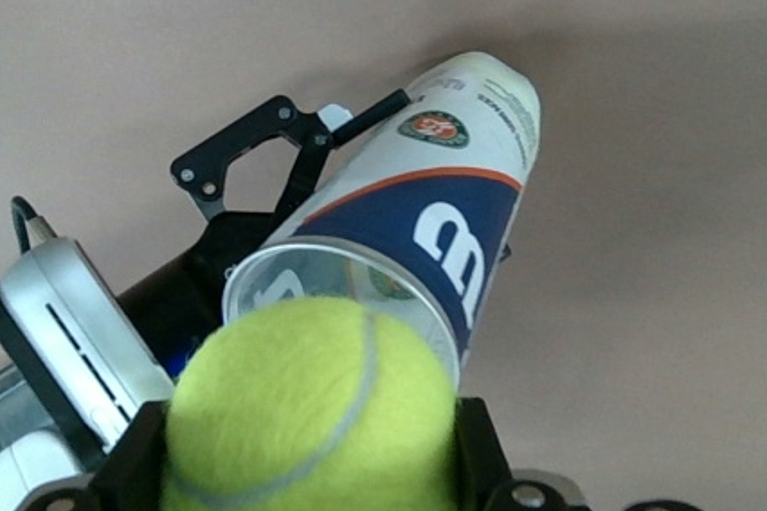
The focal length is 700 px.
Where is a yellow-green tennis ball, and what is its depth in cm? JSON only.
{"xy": [308, 493], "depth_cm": 12.0}
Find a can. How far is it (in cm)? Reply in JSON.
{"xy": [404, 233], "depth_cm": 21.0}
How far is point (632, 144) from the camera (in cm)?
36.9
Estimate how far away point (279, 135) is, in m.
0.312
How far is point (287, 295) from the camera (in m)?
0.212
